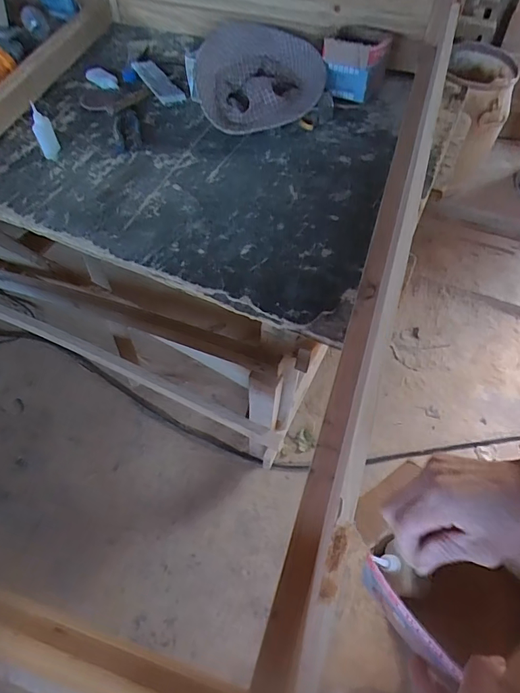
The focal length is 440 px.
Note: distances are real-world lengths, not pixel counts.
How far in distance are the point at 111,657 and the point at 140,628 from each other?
710mm

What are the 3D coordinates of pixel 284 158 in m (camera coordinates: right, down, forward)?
(0.048, -0.376, 0.883)

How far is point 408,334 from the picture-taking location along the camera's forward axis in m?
1.465

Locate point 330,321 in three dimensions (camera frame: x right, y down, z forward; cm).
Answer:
(10.9, -3.9, 68.0)

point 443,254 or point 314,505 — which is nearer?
point 314,505

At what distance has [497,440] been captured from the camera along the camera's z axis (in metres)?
1.281

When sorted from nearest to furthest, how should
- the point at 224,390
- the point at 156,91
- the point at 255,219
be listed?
the point at 255,219 → the point at 156,91 → the point at 224,390

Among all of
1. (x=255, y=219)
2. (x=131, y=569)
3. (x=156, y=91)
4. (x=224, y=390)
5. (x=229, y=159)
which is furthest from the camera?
(x=224, y=390)

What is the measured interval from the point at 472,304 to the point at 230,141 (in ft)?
3.435

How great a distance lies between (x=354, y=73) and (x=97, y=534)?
1224mm

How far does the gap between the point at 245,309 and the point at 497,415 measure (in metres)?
1.003

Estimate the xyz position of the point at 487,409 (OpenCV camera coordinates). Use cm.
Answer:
(68.4, 18.9, 132.9)

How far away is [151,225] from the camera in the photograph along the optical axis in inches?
30.59

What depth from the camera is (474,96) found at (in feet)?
4.317

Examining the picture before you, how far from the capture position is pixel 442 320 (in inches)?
58.71

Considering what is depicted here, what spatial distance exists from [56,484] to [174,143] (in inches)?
34.92

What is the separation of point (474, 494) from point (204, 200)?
2.189 feet

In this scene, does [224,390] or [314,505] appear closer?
[314,505]

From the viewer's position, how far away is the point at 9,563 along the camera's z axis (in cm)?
100.4

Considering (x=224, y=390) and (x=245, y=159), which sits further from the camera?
(x=224, y=390)

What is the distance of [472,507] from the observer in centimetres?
31.1

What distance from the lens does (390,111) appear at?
99.1 centimetres

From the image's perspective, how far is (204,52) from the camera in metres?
0.933
